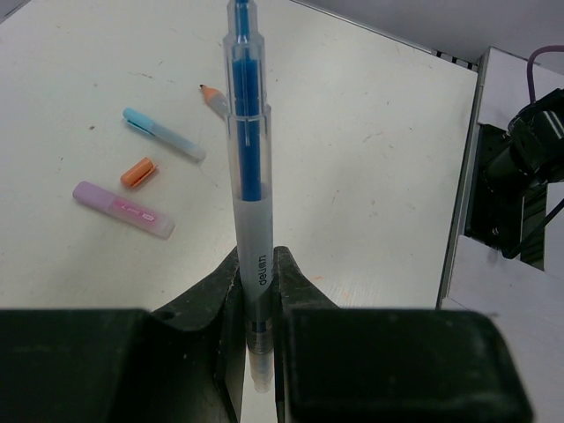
**Quick check: width of the pink highlighter? Roughly is fine. Use a full sentence.**
In reality, the pink highlighter is 24 mm wide.

**What's the 3D distance the pink highlighter at x=89, y=194 to the small orange cap at x=139, y=172? Roughly is fine. Use a full sentence.**
Going straight from the pink highlighter at x=89, y=194 to the small orange cap at x=139, y=172 covers 60 mm.

**The pink highlighter length? Roughly is fine. Use a full sentence.**
The longest visible dimension of the pink highlighter is 120 mm.

**So how far away from us is the pink highlighter in this picture? Roughly is fine. Use a full sentence.**
The distance between the lens and the pink highlighter is 390 mm.

